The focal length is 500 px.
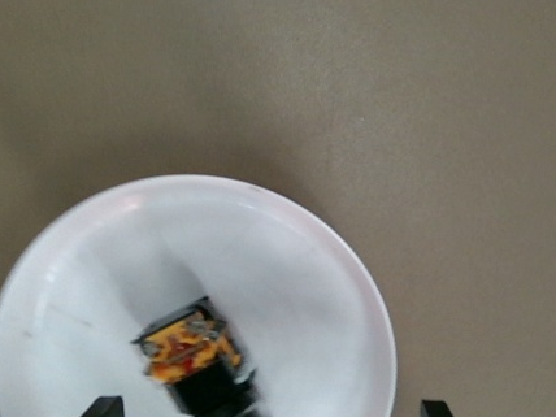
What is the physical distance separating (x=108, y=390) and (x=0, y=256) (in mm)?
81

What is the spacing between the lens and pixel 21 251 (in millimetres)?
241

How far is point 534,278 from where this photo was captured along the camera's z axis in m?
0.239

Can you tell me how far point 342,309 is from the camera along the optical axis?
234 millimetres

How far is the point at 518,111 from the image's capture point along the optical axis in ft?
0.754

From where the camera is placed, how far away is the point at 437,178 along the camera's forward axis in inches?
9.22

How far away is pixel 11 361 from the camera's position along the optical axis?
0.769 ft

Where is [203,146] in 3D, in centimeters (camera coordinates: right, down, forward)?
(-3.4, -2.8, 23.4)

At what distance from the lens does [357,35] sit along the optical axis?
0.747 ft

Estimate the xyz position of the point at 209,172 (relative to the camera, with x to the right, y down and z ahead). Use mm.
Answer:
(-31, -17, 236)

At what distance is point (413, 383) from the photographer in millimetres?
246

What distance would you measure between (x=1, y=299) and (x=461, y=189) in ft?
0.704

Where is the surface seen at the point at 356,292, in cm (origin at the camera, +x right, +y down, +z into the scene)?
(3.7, 3.9, 23.1)

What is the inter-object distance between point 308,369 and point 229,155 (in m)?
0.109

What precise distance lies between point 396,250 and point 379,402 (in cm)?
7.3

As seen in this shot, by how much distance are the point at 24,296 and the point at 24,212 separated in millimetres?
39

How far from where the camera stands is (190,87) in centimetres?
23.1

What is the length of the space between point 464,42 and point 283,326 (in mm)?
156
